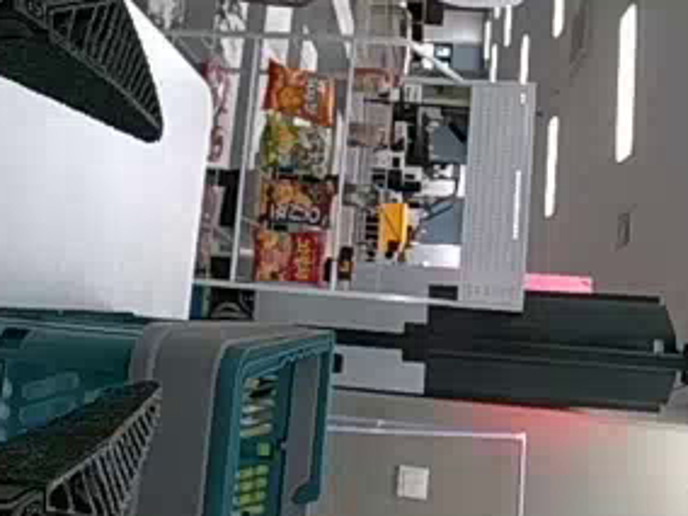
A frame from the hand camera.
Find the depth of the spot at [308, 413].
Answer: 0.55 meters
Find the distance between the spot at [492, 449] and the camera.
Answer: 2.12 meters
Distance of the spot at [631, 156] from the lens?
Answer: 3.96 meters
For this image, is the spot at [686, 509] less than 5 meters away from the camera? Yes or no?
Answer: yes
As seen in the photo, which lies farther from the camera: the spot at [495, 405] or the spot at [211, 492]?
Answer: the spot at [495, 405]
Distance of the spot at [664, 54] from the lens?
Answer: 3.65 meters
